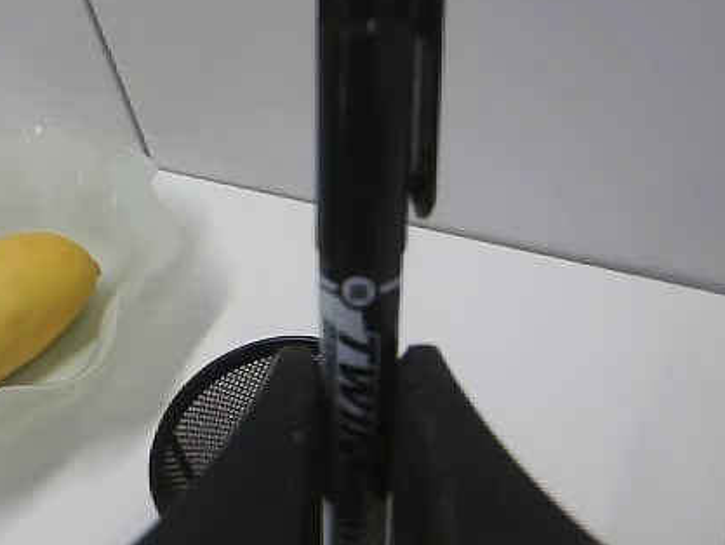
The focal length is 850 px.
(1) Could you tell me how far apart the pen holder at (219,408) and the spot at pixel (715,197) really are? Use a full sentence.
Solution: Between the pen holder at (219,408) and the spot at pixel (715,197), the distance is 23.0 centimeters.
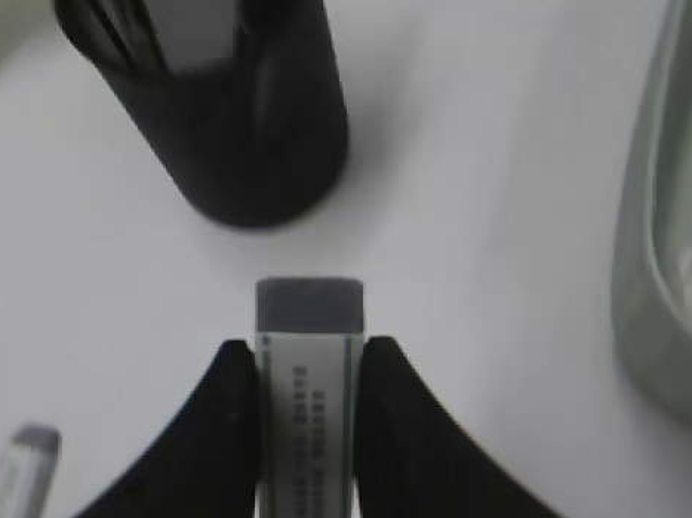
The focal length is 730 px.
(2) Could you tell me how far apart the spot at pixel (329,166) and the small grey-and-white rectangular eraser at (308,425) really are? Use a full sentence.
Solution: Between the spot at pixel (329,166) and the small grey-and-white rectangular eraser at (308,425), the distance is 18.5 centimeters.
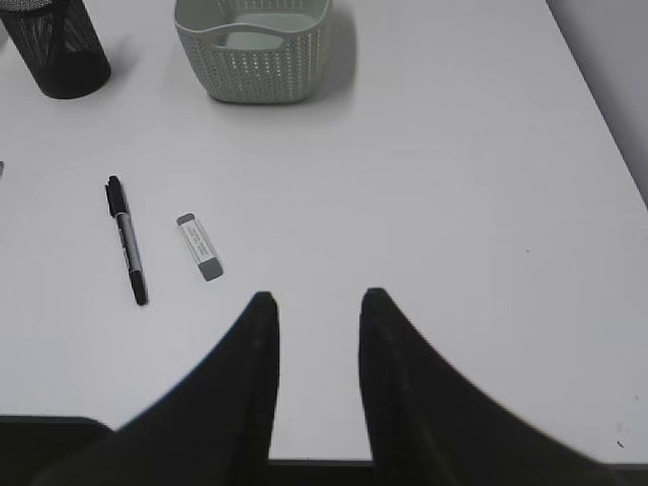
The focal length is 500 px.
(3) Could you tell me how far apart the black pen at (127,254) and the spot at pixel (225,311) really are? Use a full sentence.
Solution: Between the black pen at (127,254) and the spot at pixel (225,311), the distance is 9.5 centimeters.
